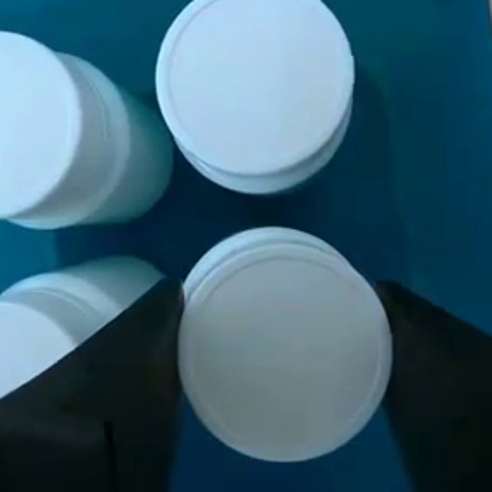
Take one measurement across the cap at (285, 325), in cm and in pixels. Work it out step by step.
True size ≈ 3.8 cm
Endpoints: (285, 230), (285, 461)
Size in pixels = 461 - 230 = 231 px
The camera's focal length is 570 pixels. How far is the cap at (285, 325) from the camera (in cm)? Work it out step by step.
Distance = focal length * true size / size in pixels = 570 * 3.8 / 231 = 9.4 cm
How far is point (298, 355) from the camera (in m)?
0.09
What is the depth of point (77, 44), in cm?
16.4
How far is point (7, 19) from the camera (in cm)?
16.8
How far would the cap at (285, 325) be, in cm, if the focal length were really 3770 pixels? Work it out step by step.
Distance = focal length * true size / size in pixels = 3770 * 3.8 / 231 = 62.0 cm
